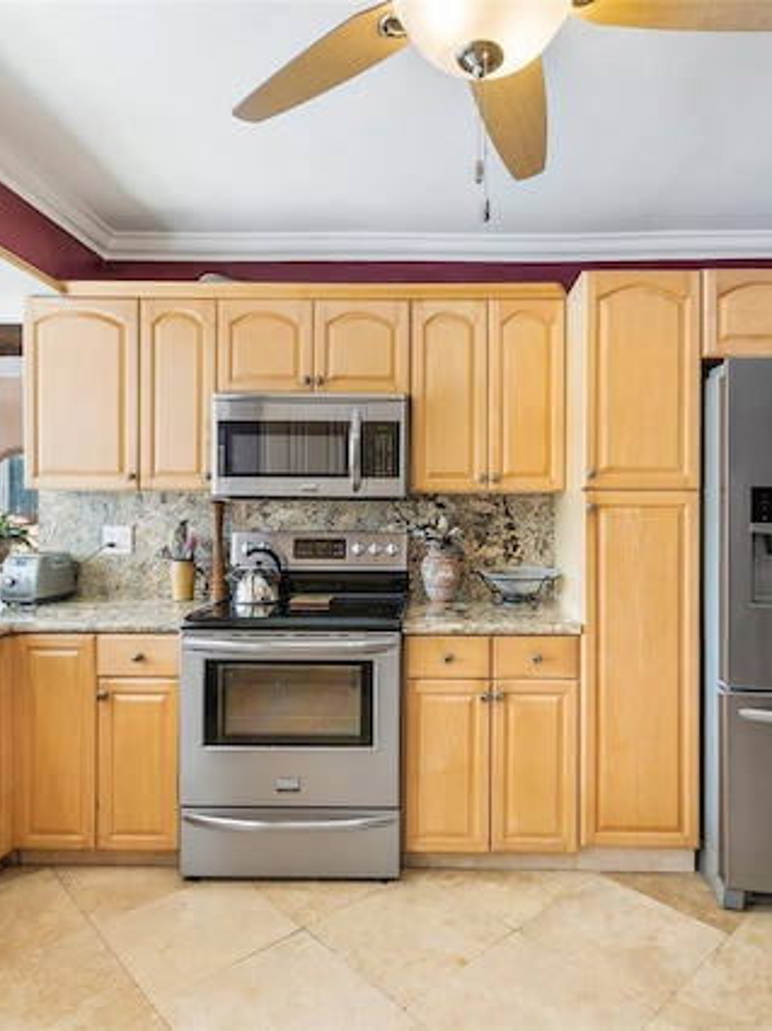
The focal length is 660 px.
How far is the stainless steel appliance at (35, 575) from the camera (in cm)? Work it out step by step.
Edges: (0, 579), (78, 579)
Real span ≈ 32.1 cm
Span in the image = 78 - 0 = 78 px
Depth = focal length · real span / span in the image = 660 · 32.1 / 78 = 271.6 cm
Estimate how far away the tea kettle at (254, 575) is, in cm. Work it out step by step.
Edges: (258, 546), (258, 605)
Real span ≈ 24.3 cm
Span in the image = 605 - 546 = 59 px
Depth = focal length · real span / span in the image = 660 · 24.3 / 59 = 271.8 cm
